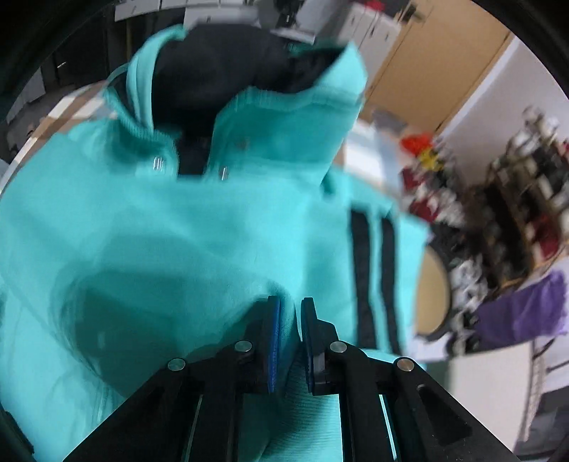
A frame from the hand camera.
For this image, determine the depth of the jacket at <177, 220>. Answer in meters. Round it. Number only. 0.15
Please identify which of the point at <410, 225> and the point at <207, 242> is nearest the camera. point at <207, 242>
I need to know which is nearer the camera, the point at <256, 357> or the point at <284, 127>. point at <256, 357>
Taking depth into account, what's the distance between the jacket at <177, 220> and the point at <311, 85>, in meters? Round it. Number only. 0.15
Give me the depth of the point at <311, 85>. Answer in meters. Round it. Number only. 0.15
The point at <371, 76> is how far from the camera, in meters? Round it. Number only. 0.86
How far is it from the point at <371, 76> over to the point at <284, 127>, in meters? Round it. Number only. 1.15
